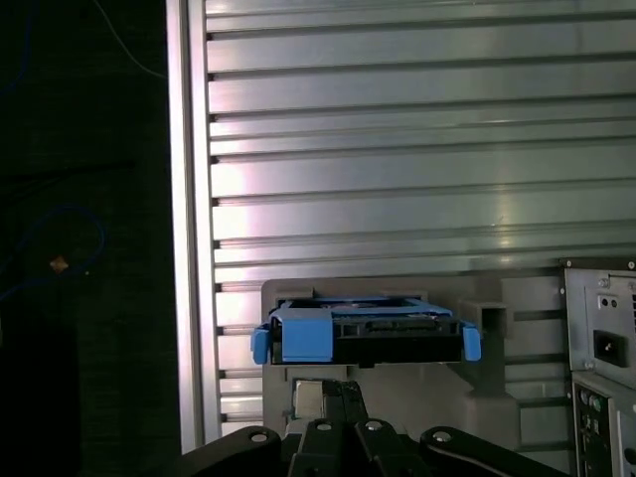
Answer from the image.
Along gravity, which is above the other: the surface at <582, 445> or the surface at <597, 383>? The surface at <597, 383>
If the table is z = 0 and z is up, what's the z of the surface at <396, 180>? 0.0in
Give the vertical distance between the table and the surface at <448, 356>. 6.1in
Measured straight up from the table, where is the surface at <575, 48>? 0.0in
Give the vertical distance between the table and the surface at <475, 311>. 1.7in
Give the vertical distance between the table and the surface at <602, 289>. 1.4in
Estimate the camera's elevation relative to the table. 14.3in
